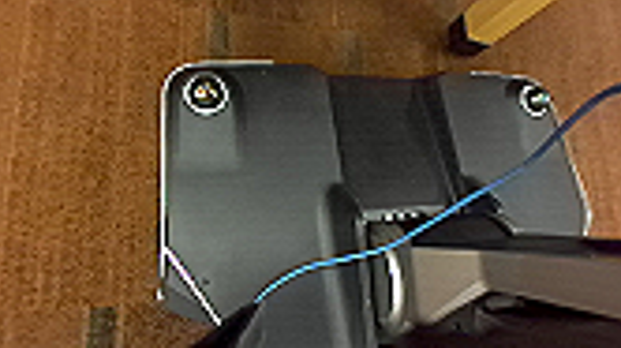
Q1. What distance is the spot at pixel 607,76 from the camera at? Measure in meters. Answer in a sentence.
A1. Relative to the camera, the spot at pixel 607,76 sits at a depth of 1.073 meters.

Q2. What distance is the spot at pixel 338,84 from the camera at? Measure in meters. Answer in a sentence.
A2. Relative to the camera, the spot at pixel 338,84 sits at a depth of 0.535 meters.

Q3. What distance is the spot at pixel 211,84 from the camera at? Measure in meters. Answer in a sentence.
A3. Relative to the camera, the spot at pixel 211,84 sits at a depth of 0.447 meters.

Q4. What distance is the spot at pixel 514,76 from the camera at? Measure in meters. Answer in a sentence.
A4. Relative to the camera, the spot at pixel 514,76 sits at a depth of 0.587 meters.

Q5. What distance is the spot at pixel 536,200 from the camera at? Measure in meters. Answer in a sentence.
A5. Relative to the camera, the spot at pixel 536,200 sits at a depth of 0.530 meters.

